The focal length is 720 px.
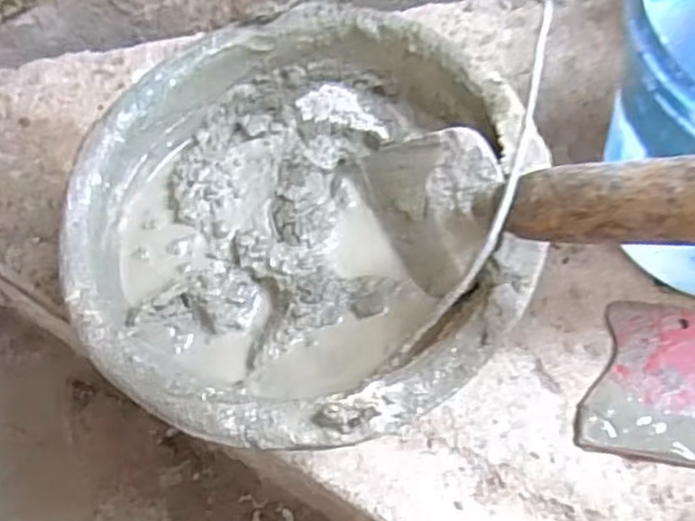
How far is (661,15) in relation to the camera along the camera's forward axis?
0.468 meters

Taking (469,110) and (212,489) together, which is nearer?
(469,110)

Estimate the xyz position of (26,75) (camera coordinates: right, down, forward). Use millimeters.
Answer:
(-278, -161, 630)

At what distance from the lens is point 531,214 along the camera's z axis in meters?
0.292

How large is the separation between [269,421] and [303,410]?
16 millimetres

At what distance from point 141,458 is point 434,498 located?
1.187 feet

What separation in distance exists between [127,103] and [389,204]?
0.160 meters

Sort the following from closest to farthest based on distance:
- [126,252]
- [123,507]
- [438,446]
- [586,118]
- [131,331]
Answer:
[131,331]
[126,252]
[438,446]
[586,118]
[123,507]

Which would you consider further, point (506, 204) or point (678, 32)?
point (678, 32)

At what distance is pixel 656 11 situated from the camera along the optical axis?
0.465 meters

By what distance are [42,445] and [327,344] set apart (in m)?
0.469

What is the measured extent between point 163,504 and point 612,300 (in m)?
0.459

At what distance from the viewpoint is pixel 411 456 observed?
47.7 centimetres

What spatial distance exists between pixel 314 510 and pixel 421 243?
38.1cm

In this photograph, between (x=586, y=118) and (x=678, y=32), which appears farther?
(x=586, y=118)

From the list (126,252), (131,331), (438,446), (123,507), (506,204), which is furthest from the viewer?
(123,507)

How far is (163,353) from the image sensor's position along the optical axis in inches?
14.88

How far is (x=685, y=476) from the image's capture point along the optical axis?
45.1cm

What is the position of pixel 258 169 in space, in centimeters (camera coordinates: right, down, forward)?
(-5.3, -5.4, 42.6)

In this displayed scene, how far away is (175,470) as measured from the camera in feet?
2.320

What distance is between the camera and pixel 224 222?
16.26 inches

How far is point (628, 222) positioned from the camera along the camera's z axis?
0.259 meters

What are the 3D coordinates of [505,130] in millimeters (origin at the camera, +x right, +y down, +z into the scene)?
(84, -69, 379)
